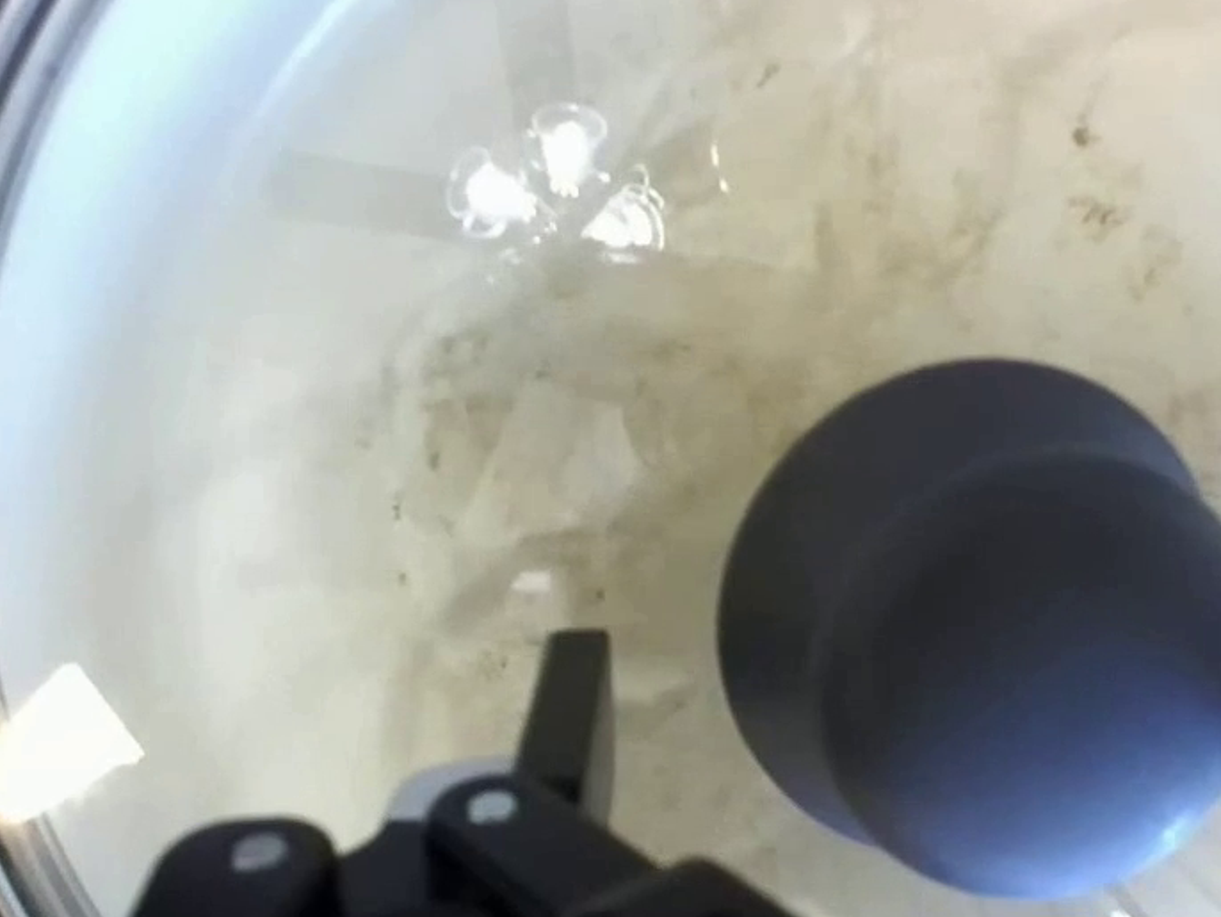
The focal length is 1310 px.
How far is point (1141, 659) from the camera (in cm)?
14.3
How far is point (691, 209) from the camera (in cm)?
23.9
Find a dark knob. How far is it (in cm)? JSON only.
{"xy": [1051, 681], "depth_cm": 14.1}
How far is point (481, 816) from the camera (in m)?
0.114
